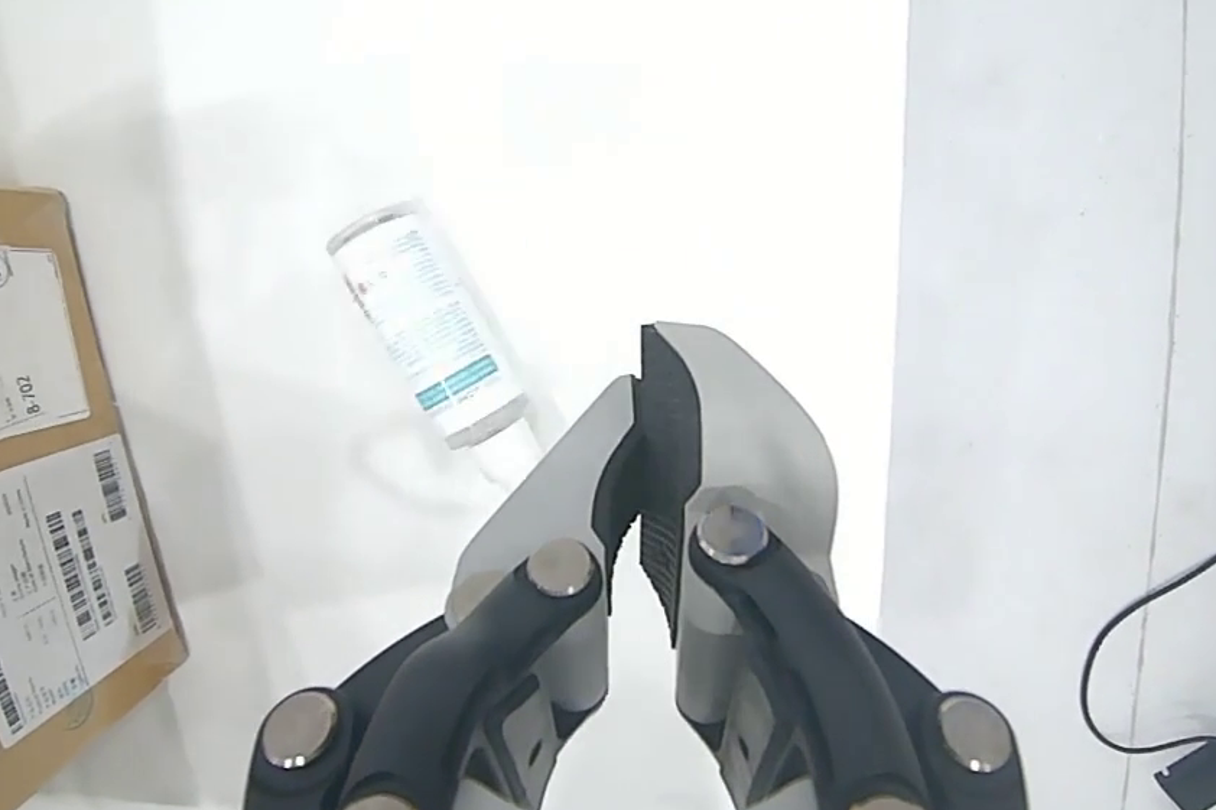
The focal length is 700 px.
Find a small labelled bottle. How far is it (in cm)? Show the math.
Location: (429, 341)
Edges: (369, 215), (496, 435)
Size in the image = √((496 − 369)² + (435 − 215)²) = 254 px
Actual size ≈ 11.1 cm
Distance = focal length × actual size / size in the image = 700 × 11.1 / 254 = 30.6 cm
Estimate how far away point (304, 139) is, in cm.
29.2
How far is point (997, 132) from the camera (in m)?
0.825
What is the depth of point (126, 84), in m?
0.290
